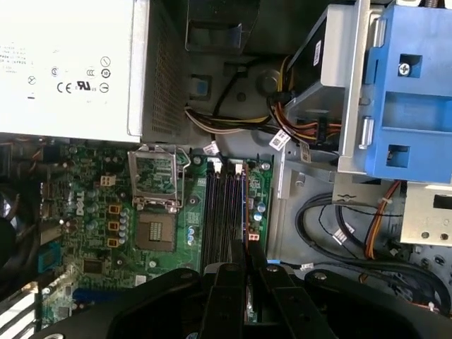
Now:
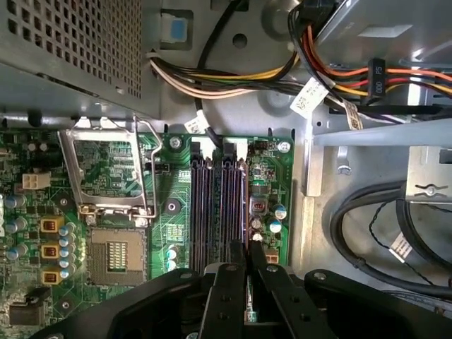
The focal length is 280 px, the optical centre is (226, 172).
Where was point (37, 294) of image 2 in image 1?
[102, 253]
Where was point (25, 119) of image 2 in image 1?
[100, 140]
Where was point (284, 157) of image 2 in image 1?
[265, 172]
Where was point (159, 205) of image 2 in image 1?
[184, 199]
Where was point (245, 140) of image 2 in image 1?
[241, 161]
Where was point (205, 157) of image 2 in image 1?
[216, 171]
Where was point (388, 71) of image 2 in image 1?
[329, 125]
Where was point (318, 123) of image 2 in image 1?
[289, 152]
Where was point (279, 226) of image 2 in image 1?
[260, 216]
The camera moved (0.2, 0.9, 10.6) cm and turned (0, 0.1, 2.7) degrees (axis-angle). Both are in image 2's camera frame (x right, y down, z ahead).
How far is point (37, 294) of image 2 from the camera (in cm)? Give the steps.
Same point in image 1: (102, 253)
Lens distortion: small
Corrected for the turn = (102, 253) rotated by (0, -0.1, -2.7) degrees = (105, 259)
Shift in x = 105 - 37 = 68 px
Pixels from centre = 105 - 226 = -121 px
Depth = (focal length · move right - pixels from centre · move ahead) / shift = (280 · 0.2 - (-121) · 10.6) / 68 = (56 - (-1282.6)) / 68 = 1338.6 / 68 = 19.7 cm
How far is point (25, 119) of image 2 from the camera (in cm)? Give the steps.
Same point in image 1: (100, 140)
Lens distortion: small
Corrected for the turn = (100, 140) rotated by (0, -0.1, -2.7) degrees = (98, 146)
Shift in x = 98 - 25 = 73 px
Pixels from centre = 98 - 226 = -128 px
Depth = (focal length · move right - pixels from centre · move ahead) / shift = (280 · 0.2 - (-128) · 10.6) / 73 = (56 - (-1356.8)) / 73 = 1412.8 / 73 = 19.4 cm
